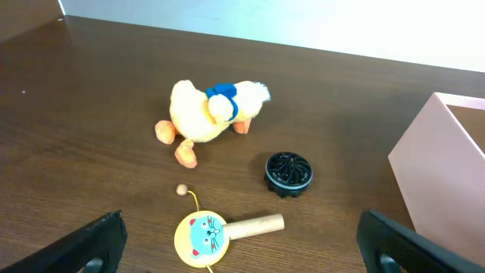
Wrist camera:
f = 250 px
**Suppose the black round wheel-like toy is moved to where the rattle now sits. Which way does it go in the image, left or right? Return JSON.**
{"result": "left"}

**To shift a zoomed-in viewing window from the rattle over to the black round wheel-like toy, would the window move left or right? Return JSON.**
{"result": "right"}

